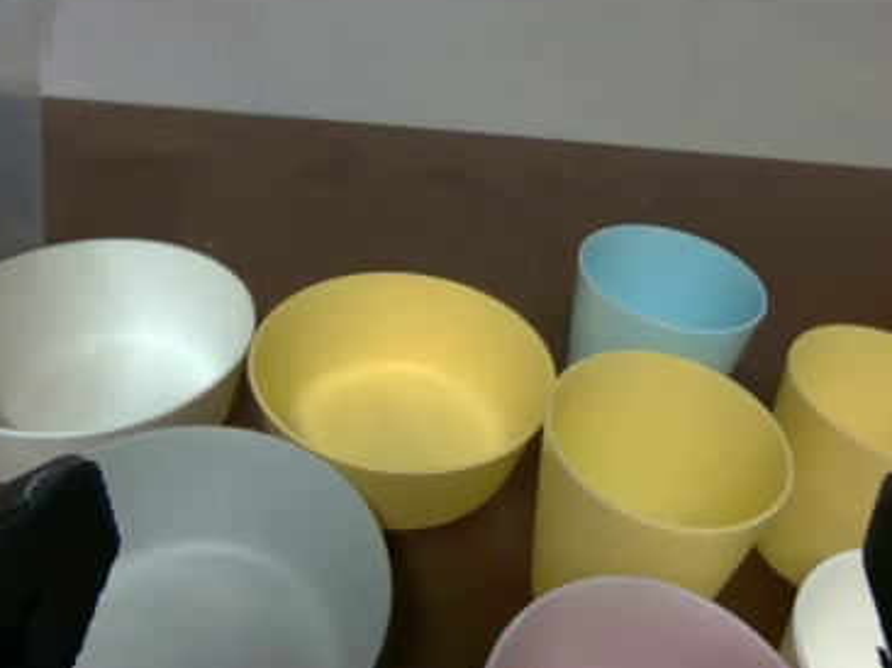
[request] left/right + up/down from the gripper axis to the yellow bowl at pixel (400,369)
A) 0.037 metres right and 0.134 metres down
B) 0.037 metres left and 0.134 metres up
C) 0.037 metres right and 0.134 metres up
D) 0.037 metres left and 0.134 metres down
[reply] D
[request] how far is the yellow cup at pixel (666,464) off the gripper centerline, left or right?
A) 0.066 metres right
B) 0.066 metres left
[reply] A
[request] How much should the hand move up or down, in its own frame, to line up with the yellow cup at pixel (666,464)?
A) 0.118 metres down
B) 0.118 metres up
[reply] A
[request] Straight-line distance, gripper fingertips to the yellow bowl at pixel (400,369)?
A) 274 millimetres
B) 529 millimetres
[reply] A
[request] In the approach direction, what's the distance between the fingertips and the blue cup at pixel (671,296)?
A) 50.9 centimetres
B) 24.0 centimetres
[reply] B
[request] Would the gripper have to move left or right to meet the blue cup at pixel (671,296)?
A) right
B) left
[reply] A
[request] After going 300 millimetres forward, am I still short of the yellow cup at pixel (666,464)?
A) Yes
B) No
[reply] B
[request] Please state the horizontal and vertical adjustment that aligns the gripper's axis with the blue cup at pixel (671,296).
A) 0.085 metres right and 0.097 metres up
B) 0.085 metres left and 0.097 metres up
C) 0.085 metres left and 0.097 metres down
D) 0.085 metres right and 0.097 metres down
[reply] D
